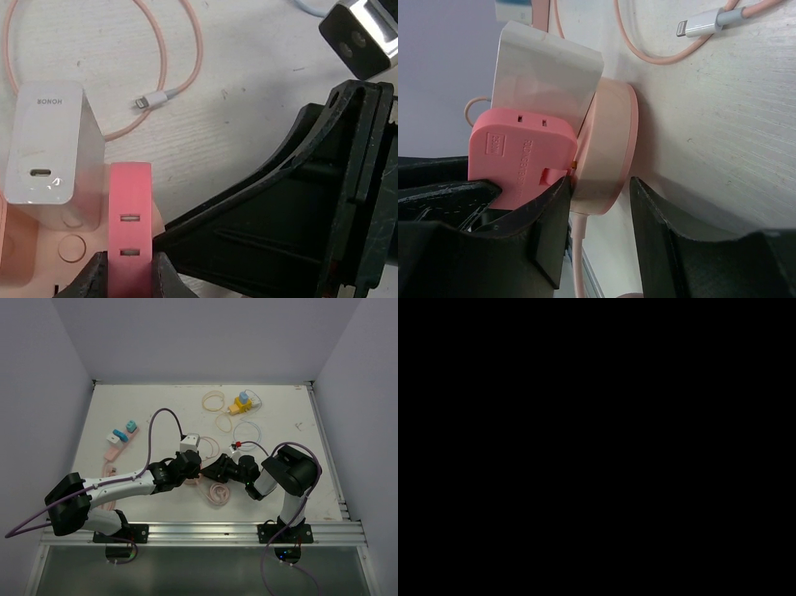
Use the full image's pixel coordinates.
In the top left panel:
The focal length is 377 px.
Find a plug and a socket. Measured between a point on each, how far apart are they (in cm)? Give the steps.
Plug: at (129, 224), depth ~ 13.8 cm
Socket: at (69, 249), depth ~ 18.4 cm
Difference in the image plane ~ 3.6 cm
Depth difference = 18.4 - 13.8 = 4.6 cm
Distance = sqrt(difference in the image plane**2 + depth difference**2) = sqrt(3.6**2 + 4.6**2) = 5.8 cm
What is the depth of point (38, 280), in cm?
18.3
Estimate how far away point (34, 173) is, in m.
0.14
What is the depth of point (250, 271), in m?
0.17
